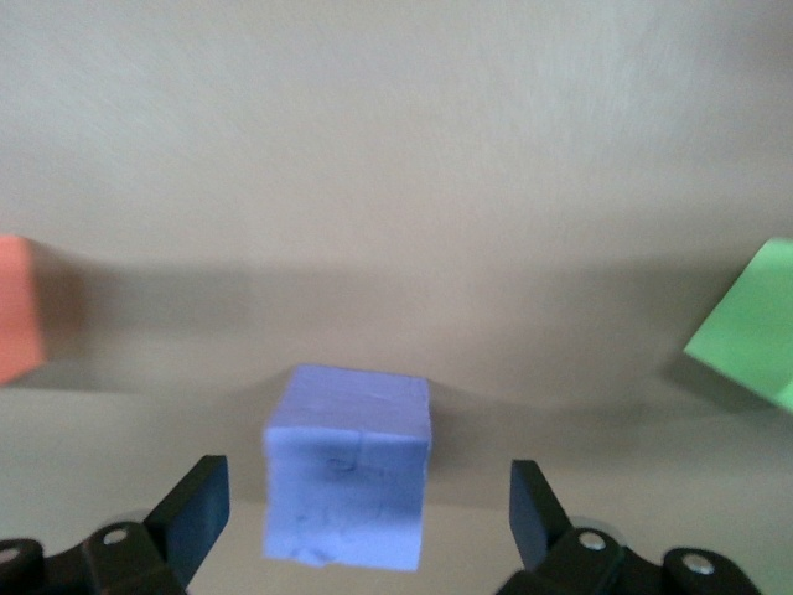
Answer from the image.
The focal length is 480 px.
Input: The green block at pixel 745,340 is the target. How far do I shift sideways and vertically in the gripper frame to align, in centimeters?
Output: right by 15.3 centimeters, up by 4.4 centimeters
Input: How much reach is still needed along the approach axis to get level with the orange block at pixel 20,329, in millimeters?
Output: roughly 55 millimeters
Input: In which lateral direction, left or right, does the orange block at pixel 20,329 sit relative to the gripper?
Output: left
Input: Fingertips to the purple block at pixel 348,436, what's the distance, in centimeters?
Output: roughly 1.8 centimeters
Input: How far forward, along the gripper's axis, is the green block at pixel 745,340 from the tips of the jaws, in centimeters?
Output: roughly 3.7 centimeters
